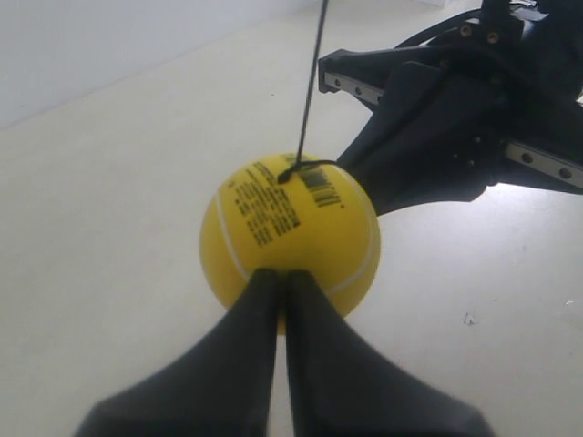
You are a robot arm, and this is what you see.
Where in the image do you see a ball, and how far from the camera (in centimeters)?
column 290, row 237, 13.2 cm
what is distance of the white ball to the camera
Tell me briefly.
This photo doesn't show any white ball.
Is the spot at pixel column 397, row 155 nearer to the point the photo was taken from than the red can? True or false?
I don't see the red can anywhere in the frame.
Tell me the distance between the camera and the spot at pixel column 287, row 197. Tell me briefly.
The depth is 13.7 cm.
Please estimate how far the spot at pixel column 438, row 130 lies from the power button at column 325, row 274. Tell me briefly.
I can't spot any power button.
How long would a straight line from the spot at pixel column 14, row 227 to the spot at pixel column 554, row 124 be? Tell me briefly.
Around 39.1 cm.
